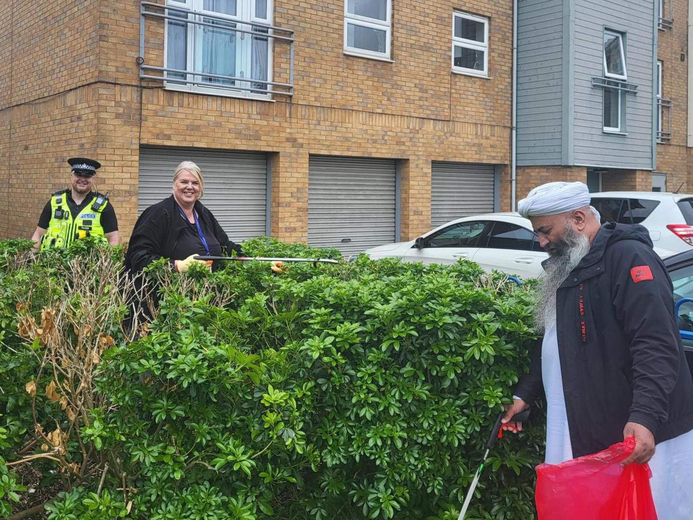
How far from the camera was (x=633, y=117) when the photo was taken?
19.1 m

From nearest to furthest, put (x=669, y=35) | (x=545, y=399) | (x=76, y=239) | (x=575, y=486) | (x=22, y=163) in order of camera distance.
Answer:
(x=575, y=486)
(x=545, y=399)
(x=76, y=239)
(x=22, y=163)
(x=669, y=35)

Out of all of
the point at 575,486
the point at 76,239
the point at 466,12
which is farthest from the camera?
the point at 466,12

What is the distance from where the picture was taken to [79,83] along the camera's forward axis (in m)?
11.4

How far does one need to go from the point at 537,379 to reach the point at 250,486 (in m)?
1.41

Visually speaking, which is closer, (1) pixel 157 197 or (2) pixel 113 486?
(2) pixel 113 486

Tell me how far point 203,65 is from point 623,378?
10.1 metres

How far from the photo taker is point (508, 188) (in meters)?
17.5

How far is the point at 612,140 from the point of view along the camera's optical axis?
60.6 ft

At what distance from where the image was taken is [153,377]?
3.25m

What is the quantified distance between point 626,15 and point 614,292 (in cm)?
1747

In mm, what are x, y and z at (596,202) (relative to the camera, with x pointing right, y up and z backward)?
(4252, 971, -13651)

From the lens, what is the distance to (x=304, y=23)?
1319cm

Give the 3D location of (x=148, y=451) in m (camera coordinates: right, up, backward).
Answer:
(-0.80, -0.77, -3.16)

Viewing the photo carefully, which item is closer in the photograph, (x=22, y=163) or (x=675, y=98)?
(x=22, y=163)

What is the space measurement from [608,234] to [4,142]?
41.7ft

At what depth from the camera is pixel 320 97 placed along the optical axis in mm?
13471

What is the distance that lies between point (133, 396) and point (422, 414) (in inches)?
50.7

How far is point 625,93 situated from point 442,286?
16.5 meters

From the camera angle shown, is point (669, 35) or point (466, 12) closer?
point (466, 12)

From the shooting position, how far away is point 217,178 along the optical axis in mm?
12625

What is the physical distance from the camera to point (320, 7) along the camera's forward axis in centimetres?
1338

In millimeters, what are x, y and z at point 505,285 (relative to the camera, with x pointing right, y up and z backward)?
(1009, -163, -5086)
